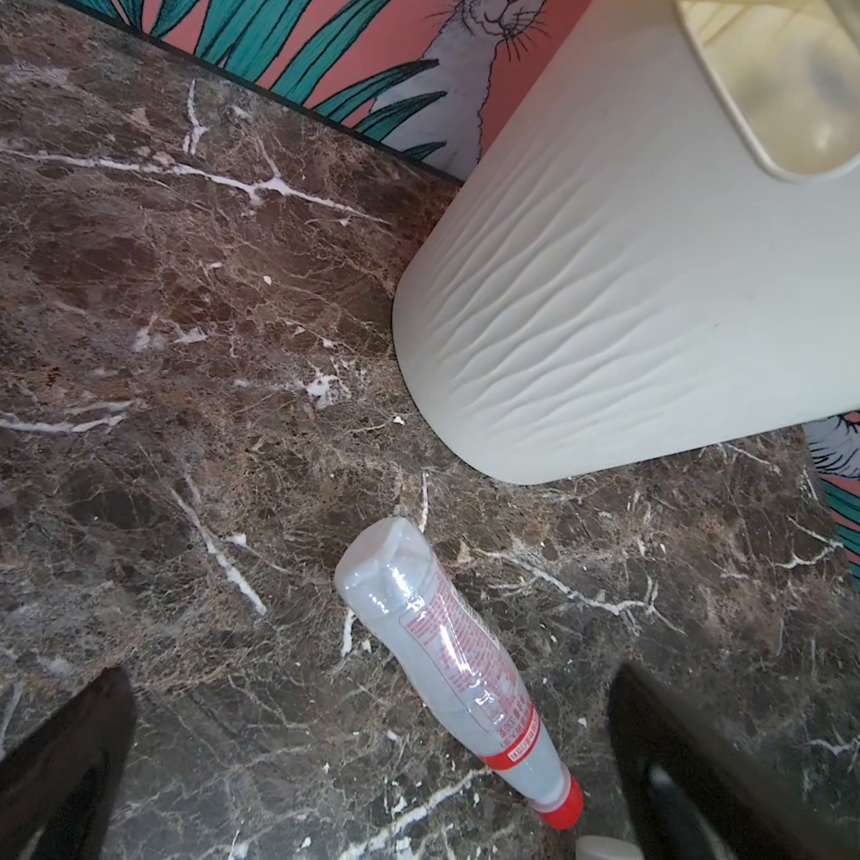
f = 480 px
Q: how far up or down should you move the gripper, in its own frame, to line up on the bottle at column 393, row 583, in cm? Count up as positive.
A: -9.6
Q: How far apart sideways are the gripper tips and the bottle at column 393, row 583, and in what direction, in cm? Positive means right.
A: 1.2
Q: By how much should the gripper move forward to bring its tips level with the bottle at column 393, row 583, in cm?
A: 12.4
